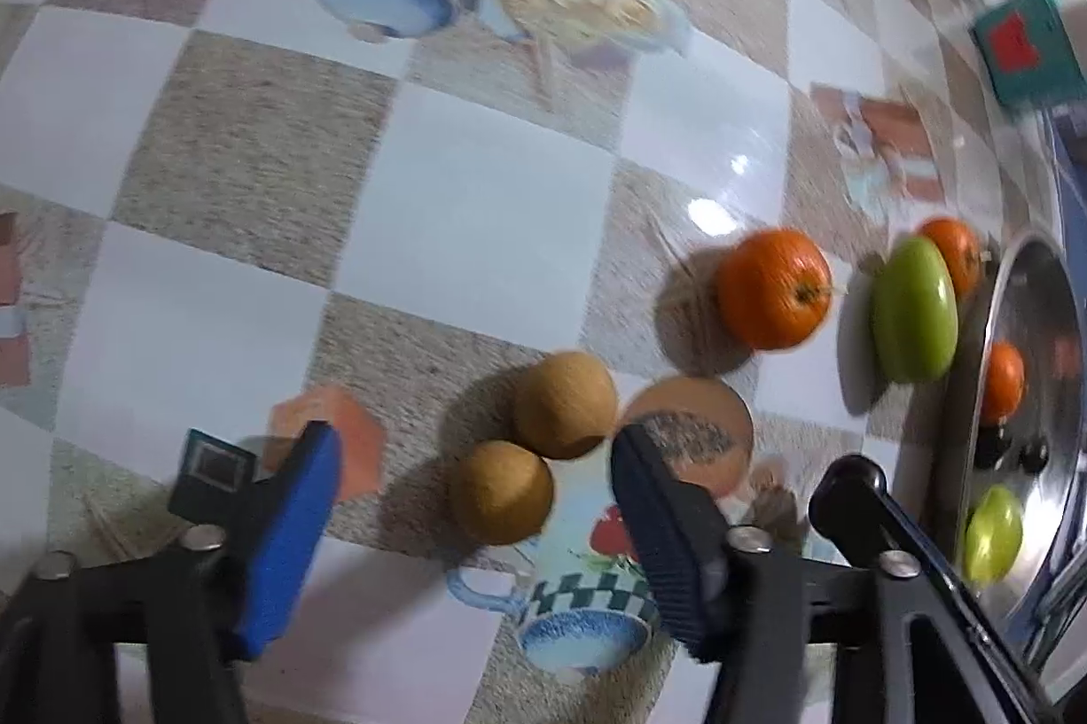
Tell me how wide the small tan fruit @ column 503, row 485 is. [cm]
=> 2.4 cm.
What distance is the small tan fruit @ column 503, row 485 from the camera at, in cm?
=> 11.5 cm.
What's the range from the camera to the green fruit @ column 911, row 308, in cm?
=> 14.5 cm.
